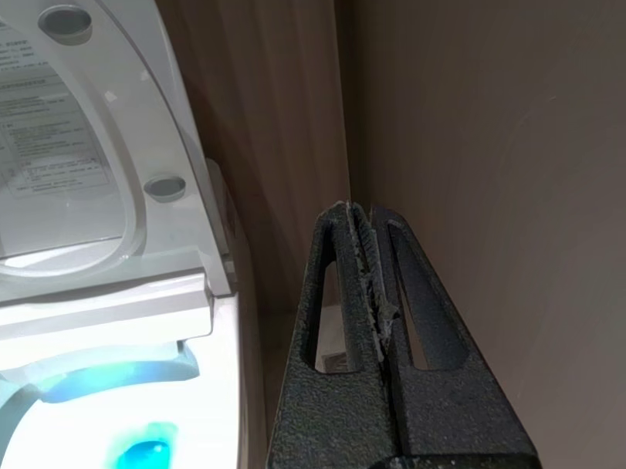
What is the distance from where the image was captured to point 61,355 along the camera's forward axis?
62.4cm

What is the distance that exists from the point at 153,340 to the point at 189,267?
0.335 ft

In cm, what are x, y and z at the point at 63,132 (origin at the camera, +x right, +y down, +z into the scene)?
(-29.6, -12.1, 58.8)

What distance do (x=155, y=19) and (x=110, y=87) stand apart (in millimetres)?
79

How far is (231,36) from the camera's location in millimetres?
697

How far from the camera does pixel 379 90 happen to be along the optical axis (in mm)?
653

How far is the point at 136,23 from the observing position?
18.35 inches

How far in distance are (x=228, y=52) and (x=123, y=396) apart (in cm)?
52.3

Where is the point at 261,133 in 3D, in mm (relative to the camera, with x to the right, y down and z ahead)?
(-86, -165, 817)

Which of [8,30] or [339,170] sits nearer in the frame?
[8,30]

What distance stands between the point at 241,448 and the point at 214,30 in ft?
1.771

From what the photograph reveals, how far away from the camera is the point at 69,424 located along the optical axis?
71.3 cm

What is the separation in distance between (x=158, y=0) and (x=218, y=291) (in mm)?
390

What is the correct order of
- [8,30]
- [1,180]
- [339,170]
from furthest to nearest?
[339,170]
[1,180]
[8,30]

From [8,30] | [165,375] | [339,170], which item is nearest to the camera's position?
[8,30]

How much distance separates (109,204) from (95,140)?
0.287ft

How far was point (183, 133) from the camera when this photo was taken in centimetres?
53.6

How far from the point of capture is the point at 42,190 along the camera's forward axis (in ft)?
2.050

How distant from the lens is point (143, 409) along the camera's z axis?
734mm

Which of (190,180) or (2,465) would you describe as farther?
(2,465)

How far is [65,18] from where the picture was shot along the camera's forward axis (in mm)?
438

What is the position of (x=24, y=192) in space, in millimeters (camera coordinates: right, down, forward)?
(-363, -53, 623)

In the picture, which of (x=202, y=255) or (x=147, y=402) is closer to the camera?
(x=202, y=255)
